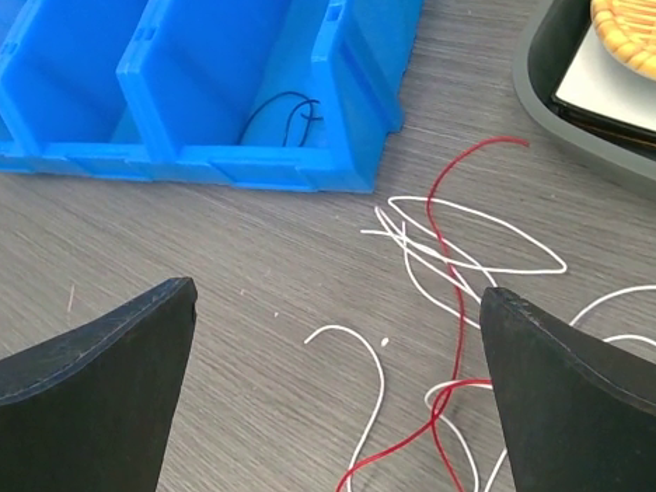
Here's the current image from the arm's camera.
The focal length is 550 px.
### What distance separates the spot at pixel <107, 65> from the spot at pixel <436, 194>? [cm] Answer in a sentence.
The direct distance between the spot at pixel <107, 65> and the spot at pixel <436, 194> works out to 33.8 cm.

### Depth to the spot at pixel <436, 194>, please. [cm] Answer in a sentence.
The spot at pixel <436, 194> appears at a camera distance of 35.5 cm.

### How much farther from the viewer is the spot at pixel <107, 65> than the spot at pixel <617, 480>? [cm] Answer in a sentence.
The spot at pixel <107, 65> is more remote from the camera than the spot at pixel <617, 480> by 42.8 cm.

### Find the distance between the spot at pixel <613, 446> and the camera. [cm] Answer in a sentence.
The camera sees the spot at pixel <613, 446> at a depth of 7.7 cm.

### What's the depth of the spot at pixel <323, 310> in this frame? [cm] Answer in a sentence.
The camera is separated from the spot at pixel <323, 310> by 35.7 cm.

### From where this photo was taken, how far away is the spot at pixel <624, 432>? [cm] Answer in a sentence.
From the lens, the spot at pixel <624, 432> is about 7.3 cm away.

